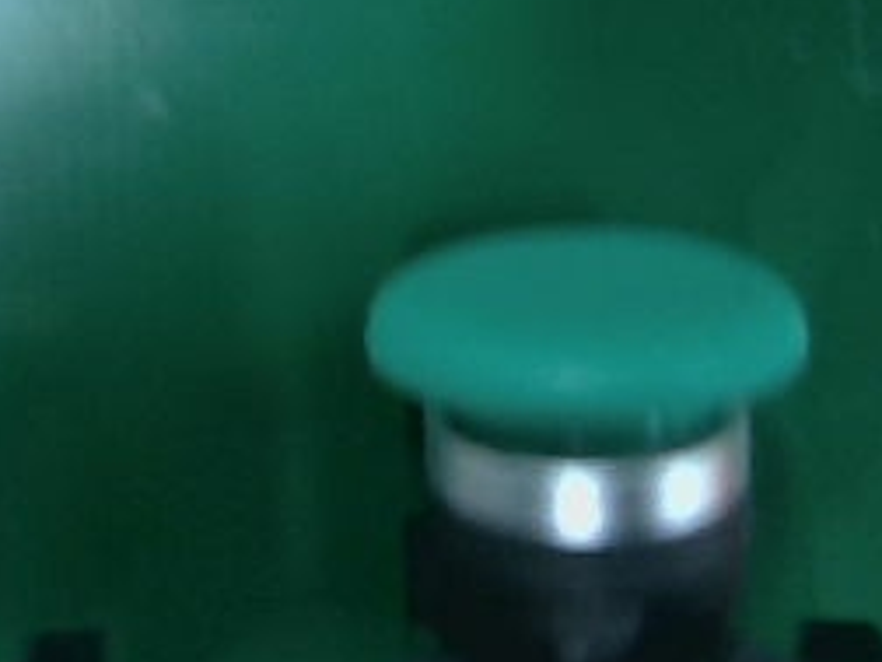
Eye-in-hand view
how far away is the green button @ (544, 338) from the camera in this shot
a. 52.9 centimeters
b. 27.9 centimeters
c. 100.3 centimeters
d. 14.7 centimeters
d. 14.7 centimeters
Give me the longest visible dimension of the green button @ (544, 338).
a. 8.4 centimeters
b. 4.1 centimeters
b. 4.1 centimeters
